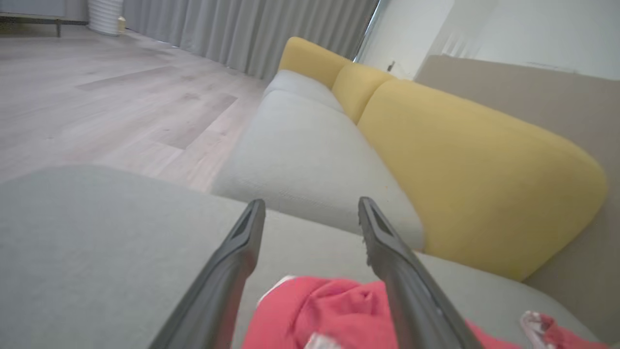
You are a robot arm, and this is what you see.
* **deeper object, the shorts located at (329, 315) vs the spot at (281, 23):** spot at (281, 23)
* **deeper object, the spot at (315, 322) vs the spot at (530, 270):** spot at (530, 270)
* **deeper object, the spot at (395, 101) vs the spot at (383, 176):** spot at (395, 101)
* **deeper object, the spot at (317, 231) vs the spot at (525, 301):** spot at (525, 301)
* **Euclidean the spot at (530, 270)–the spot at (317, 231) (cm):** 67.6
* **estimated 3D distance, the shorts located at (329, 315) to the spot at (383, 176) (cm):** 64.9
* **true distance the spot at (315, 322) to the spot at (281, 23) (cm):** 372.8
